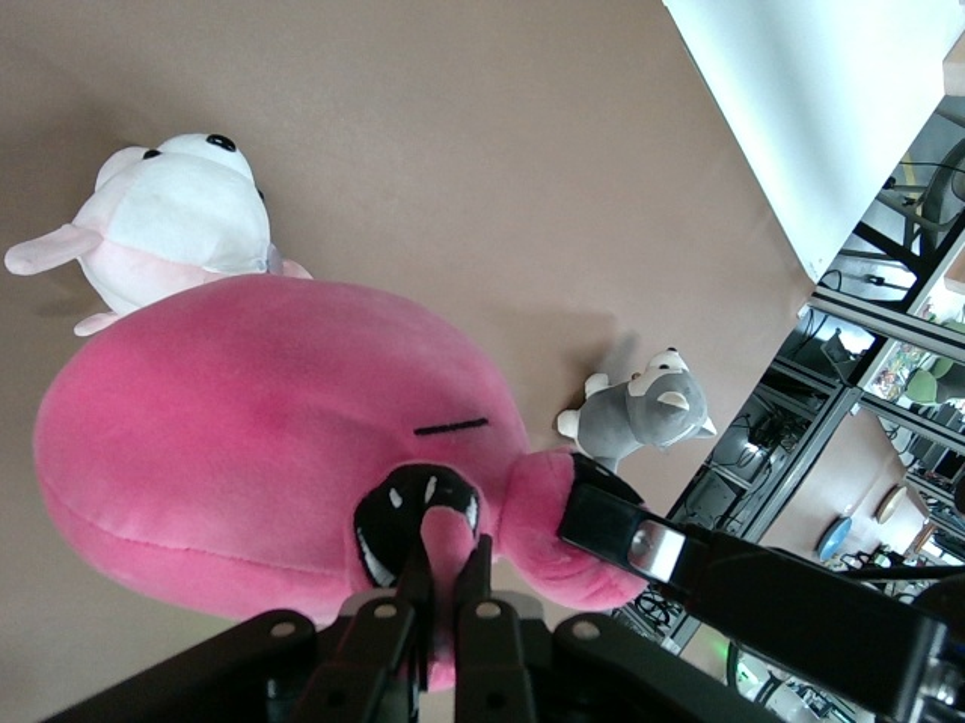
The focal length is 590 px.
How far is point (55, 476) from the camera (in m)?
0.172
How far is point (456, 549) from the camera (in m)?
0.143
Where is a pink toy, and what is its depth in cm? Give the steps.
Position in the image: (252, 443)
Opposite edges: (36, 462), (525, 436)
Apparent span = sqrt((525 - 36)^2 + (462 - 436)^2) = 490 px
Actual span: about 15.4 cm
Distance from the camera = focal length * actual span / apparent span = 590 * 15.4 / 490 = 18.5 cm
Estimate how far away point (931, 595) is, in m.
0.202
